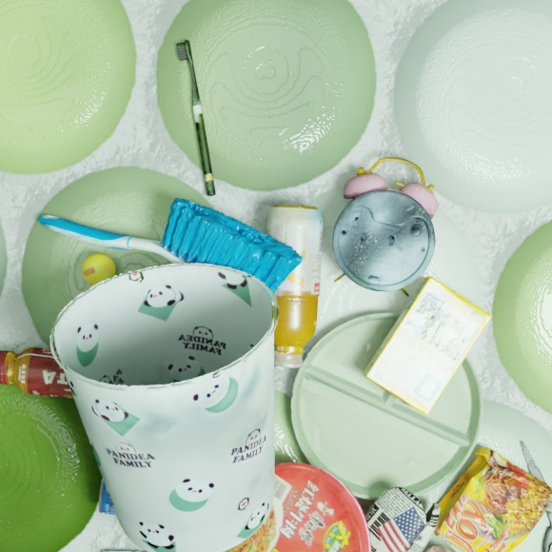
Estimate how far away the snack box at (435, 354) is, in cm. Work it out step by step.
Edges: (461, 295), (394, 396)
Physical span across the view ~ 14.1 cm
Span in the image = sqrt((461 - 394)**2 + (396 - 295)**2) = 121 px
Focal length ~ 870 px
Distance from the camera = focal length * physical span / span in the image = 870 * 14.1 / 121 = 101.4 cm
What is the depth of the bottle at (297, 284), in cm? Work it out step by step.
Edges: (294, 205), (294, 368)
Physical span across the view ~ 19.1 cm
Span in the image = 368 - 205 = 163 px
Distance from the camera = focal length * physical span / span in the image = 870 * 19.1 / 163 = 101.9 cm
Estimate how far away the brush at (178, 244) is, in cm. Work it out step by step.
Edges: (40, 214), (285, 279)
Physical span across the view ~ 29.2 cm
Span in the image = sqrt((285 - 40)**2 + (279 - 214)**2) = 253 px
Distance from the camera = focal length * physical span / span in the image = 870 * 29.2 / 253 = 100.4 cm
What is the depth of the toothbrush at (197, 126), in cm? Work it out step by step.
Edges: (182, 40), (212, 196)
Physical span across the view ~ 19.0 cm
Span in the image = sqrt((212 - 182)**2 + (196 - 40)**2) = 159 px
Distance from the camera = focal length * physical span / span in the image = 870 * 19.0 / 159 = 104.0 cm
